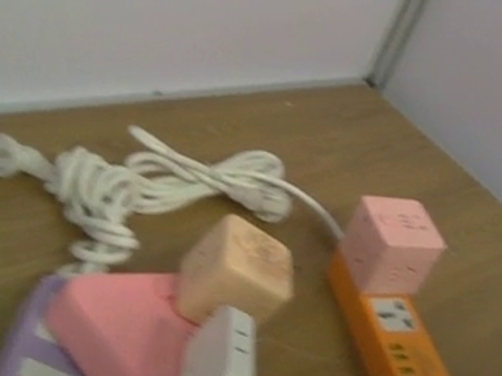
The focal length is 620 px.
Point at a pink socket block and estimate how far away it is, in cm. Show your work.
Pixel: (392, 243)
Edge pixels: (341, 245), (444, 245)
Size in pixels = 444 − 341 = 103 px
True size ≈ 8.8 cm
Distance from the camera = focal length × true size ÷ size in pixels = 620 × 8.8 ÷ 103 = 53.0 cm
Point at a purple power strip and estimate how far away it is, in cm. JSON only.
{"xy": [30, 356], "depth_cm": 34.7}
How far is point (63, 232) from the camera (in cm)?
47.8
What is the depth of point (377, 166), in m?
0.74
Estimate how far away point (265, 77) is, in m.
0.81
